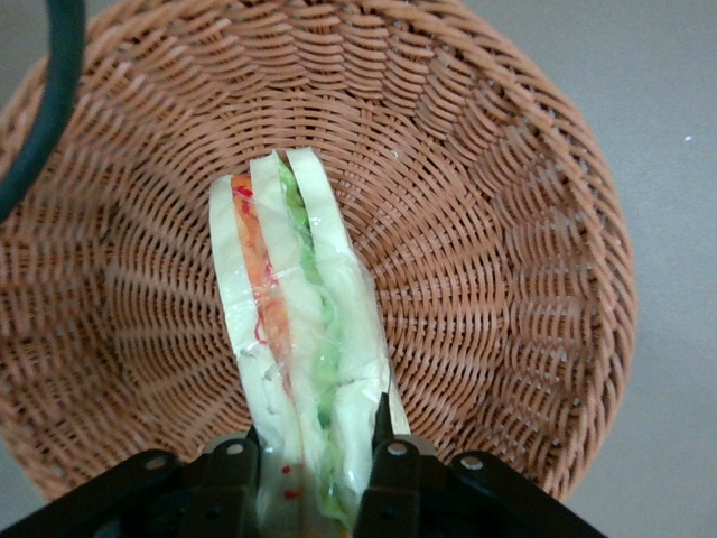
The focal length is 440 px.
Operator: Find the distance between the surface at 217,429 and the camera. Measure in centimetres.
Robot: I'd say 24.2 centimetres.
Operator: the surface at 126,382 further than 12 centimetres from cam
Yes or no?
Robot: Yes.
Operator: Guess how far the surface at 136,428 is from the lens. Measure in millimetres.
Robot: I'd estimate 238 millimetres.
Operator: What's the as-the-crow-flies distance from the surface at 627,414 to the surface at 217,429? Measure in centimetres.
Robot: Estimated: 23.3 centimetres.
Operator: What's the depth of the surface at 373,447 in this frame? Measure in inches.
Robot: 5.0 inches.
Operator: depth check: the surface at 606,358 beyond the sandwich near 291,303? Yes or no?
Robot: Yes.
